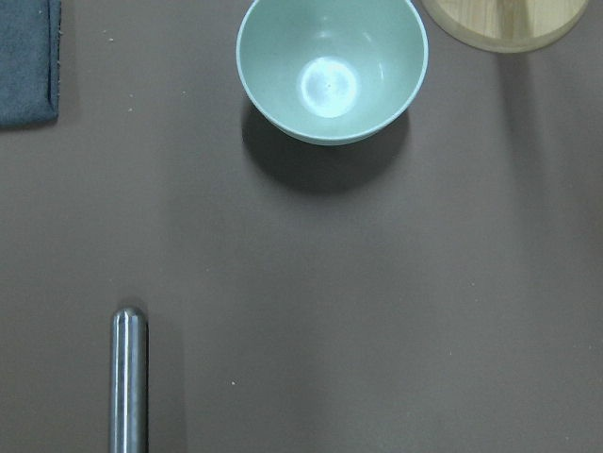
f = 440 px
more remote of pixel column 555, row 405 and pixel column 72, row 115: pixel column 72, row 115
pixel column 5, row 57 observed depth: 35.9 cm
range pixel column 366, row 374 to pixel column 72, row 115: 31.3 cm
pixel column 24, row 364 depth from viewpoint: 32.6 cm
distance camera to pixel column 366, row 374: 31.8 cm
